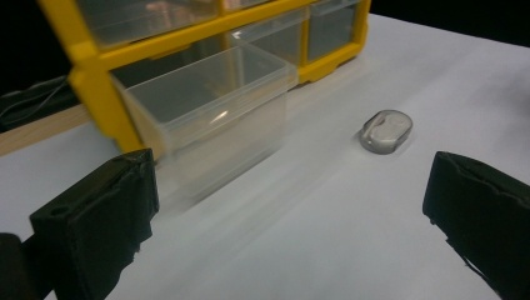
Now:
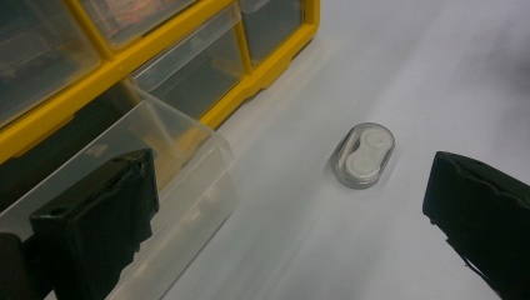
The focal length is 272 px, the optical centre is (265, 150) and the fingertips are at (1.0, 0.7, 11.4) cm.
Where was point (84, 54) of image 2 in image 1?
[209, 7]
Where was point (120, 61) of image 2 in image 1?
[228, 19]
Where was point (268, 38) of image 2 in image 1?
[323, 43]
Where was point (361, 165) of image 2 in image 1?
[383, 134]
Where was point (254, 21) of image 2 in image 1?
[316, 26]
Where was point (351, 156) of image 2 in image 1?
[375, 128]
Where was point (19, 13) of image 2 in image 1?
out of view
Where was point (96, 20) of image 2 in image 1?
out of view
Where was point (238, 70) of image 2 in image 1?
[295, 60]
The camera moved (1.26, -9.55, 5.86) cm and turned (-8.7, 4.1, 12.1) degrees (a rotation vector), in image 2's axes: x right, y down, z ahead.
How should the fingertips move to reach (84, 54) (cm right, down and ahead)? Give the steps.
Match in image 1: (209, 7)
Lens distortion: small
With the camera's turn undone = (209, 7) rotated by (8.7, -4.1, -12.1) degrees = (145, -35)
Shift in y = -35 − 54 = -89 px
Pixels from centre = -35 − 150 = -185 px
Depth = (focal length × move down − pixels from centre × move ahead) / shift = (272 × (-9.55) − (-185) × 5.86) / (-89) = (-2597.6 − (-1084.1)) / (-89) = -1513.5 / (-89) = 17.0 cm
Right of the camera = (x − centre x) × depth / focal length = (84 − 265) × 17.0 / 272 = -11.3 cm
Down from the camera = (y − centre y) × depth / focal length = (54 − 150) × 17.0 / 272 = -6.0 cm
Offset = (right, down, depth) − fingertips = (-11.3, -6.0, 17.0) − (1.0, 0.7, 11.4) = (-12.3, -6.7, 5.6) cm
Between the fingers? no
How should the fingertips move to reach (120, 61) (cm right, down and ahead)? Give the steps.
Match in image 1: (228, 19)
Lens distortion: small
With the camera's turn undone = (228, 19) rotated by (8.7, -4.1, -12.1) degrees = (169, -24)
Shift in y = -24 − 61 = -85 px
Pixels from centre = -24 − 150 = -174 px
Depth = (focal length × move down − pixels from centre × move ahead) / shift = (272 × (-9.55) − (-174) × 5.86) / (-85) = (-2597.6 − (-1019.64)) / (-85) = -1577.96 / (-85) = 18.6 cm
Right of the camera = (x − centre x) × depth / focal length = (120 − 265) × 18.6 / 272 = -9.9 cm
Down from the camera = (y − centre y) × depth / focal length = (61 − 150) × 18.6 / 272 = -6.1 cm
Offset = (right, down, depth) − fingertips = (-9.9, -6.1, 18.6) − (1.0, 0.7, 11.4) = (-10.9, -6.8, 7.2) cm
Between the fingers? no
